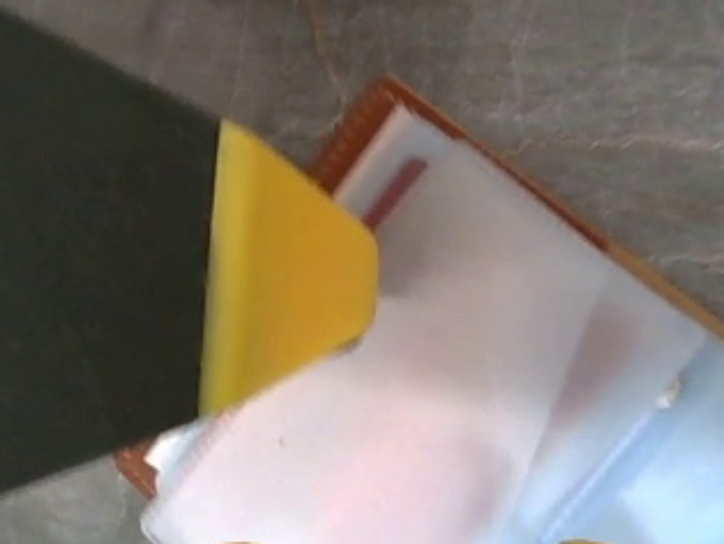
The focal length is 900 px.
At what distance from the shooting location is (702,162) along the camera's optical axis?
0.519 feet

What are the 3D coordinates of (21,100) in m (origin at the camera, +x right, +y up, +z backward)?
(-0.037, 0.019, -0.100)

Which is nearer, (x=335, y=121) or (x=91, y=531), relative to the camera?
(x=335, y=121)

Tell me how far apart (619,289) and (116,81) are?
0.323 feet

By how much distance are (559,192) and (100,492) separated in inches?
4.90

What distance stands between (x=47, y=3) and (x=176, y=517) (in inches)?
5.04

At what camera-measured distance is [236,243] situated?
10.9 centimetres

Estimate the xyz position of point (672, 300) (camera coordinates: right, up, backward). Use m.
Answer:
(0.056, -0.005, -0.159)

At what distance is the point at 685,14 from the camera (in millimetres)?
160

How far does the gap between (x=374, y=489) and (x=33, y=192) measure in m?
0.101

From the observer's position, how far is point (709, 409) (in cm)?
15.5

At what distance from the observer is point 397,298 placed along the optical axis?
0.589 ft

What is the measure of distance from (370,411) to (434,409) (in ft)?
0.044

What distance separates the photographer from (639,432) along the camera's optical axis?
15.9 cm

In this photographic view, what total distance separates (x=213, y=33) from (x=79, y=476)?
107mm

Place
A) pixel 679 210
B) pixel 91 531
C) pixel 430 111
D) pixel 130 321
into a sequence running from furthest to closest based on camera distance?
pixel 91 531
pixel 430 111
pixel 679 210
pixel 130 321

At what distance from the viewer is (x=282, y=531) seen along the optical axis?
186 mm

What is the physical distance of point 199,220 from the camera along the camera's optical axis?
10.8 centimetres

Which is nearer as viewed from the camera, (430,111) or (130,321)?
(130,321)

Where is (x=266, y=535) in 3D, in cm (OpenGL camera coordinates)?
(-1.9, -5.4, -18.8)

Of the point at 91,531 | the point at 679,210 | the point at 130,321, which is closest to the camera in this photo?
the point at 130,321

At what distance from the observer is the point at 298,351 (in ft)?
0.392

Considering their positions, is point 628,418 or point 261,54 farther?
point 261,54
